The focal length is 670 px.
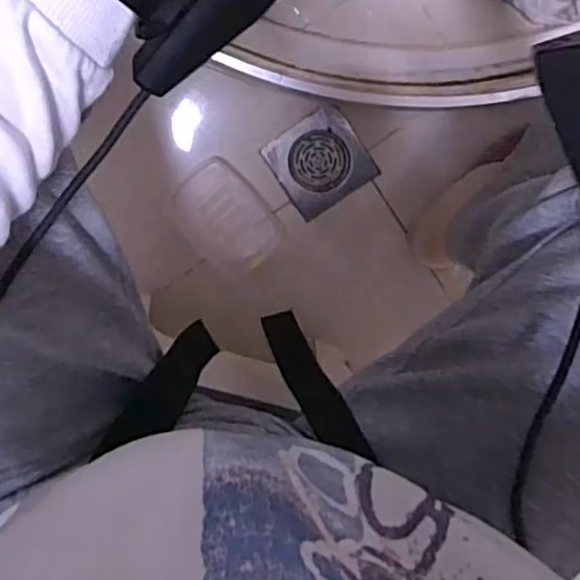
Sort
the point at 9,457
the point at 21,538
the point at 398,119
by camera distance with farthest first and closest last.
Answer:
the point at 398,119, the point at 9,457, the point at 21,538

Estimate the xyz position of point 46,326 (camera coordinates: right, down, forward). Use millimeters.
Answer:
(-137, 19, 372)

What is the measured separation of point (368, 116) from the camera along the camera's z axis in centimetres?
74.5

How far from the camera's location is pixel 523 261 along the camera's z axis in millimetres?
427

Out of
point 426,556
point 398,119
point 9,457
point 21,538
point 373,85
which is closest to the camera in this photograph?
point 21,538

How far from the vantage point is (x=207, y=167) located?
0.735 metres

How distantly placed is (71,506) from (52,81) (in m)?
0.147

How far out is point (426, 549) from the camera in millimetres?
271

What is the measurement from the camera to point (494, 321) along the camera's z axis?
421 millimetres

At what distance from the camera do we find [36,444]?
396 mm

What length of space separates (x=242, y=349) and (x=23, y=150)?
0.549 metres

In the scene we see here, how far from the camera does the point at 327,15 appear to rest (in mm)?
707

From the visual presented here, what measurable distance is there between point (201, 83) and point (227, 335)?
0.283m

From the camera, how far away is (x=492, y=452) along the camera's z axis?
40.1cm

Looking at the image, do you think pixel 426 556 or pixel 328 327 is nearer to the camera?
pixel 426 556

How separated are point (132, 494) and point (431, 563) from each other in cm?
11.2

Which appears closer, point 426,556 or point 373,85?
point 426,556

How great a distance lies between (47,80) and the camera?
0.235 meters

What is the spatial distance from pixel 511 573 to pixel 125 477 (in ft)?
0.454

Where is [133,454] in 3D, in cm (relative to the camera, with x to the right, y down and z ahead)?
(-5.9, 5.9, 25.7)

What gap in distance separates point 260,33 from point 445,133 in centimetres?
23.6

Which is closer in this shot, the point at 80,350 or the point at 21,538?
the point at 21,538

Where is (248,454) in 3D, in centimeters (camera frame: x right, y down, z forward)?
(-1.7, 6.1, 27.0)
